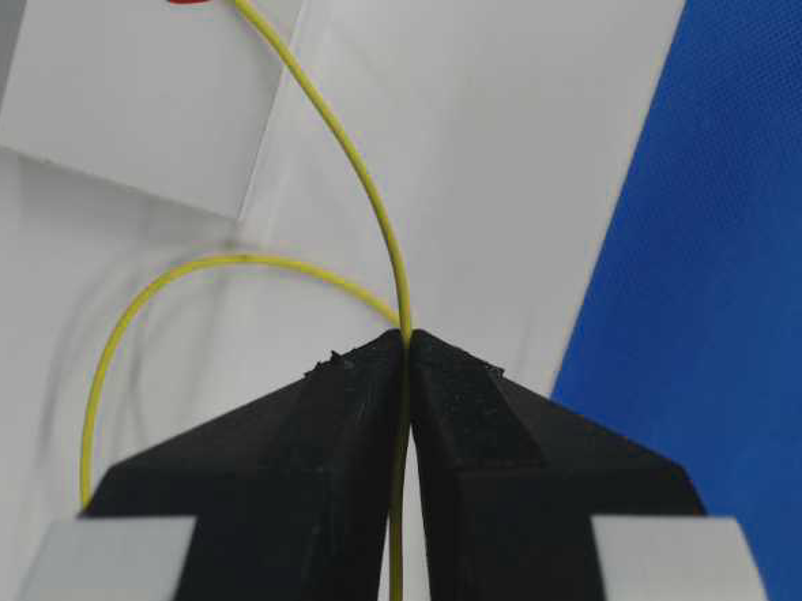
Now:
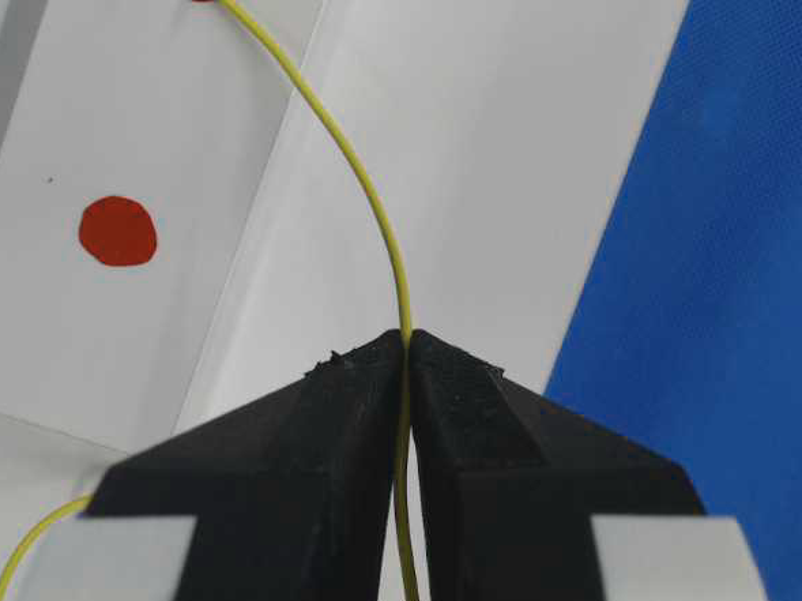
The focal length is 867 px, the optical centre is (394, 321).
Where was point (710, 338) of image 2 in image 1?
[800, 104]
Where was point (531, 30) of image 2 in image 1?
out of view
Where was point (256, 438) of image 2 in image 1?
on the gripper
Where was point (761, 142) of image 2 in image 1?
out of view
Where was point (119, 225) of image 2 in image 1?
out of view
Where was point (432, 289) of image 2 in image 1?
[516, 49]
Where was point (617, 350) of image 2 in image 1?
[705, 118]
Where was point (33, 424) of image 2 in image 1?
[126, 185]
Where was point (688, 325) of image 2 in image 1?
[777, 90]
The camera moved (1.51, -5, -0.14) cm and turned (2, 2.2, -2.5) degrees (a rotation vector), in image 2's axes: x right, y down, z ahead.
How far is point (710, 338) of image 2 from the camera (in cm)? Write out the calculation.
In image 1: (800, 104)
Lens distortion: small
Without the rotation = (800, 104) rotated by (-2, -2.2, 2.5) degrees = (765, 156)
Parallax in y = 156 − 338 = -182 px
Pixels from centre = 156 − 321 = -165 px
Depth = (focal length × move down − pixels from centre × move ahead) ÷ parallax = (867 × (-5) − (-165) × (-0.14)) ÷ (-182) = (-4335 − 23.1) ÷ (-182) = -4358.1 ÷ (-182) = 23.9 cm
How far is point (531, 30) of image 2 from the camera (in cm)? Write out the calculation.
In image 1: out of view, so can't triangulate
Depth by eye ≈ 21.2 cm
